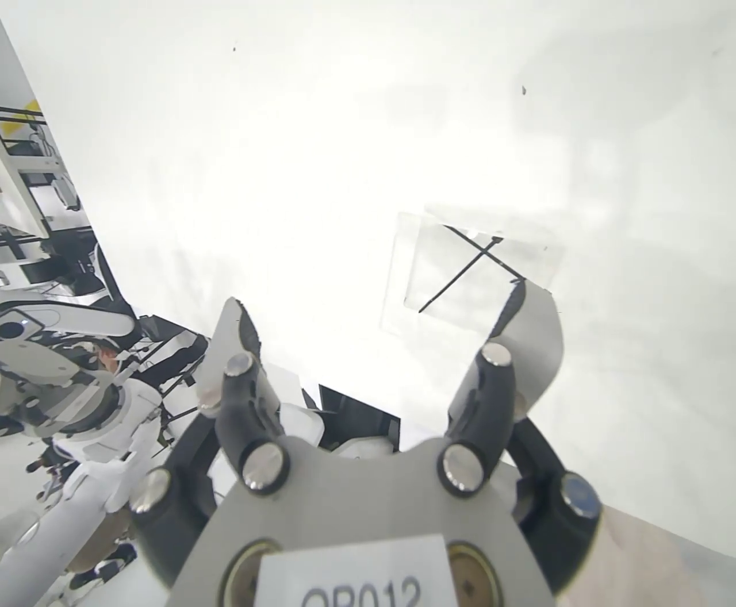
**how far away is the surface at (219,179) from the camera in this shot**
Approximately 11.6 inches.

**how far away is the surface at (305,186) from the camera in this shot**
Approximately 9.4 inches.

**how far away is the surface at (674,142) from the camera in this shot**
Approximately 4.7 inches.

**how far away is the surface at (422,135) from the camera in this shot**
Approximately 6.9 inches.

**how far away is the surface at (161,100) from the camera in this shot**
Approximately 11.4 inches.

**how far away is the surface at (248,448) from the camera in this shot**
Approximately 2.5 inches.

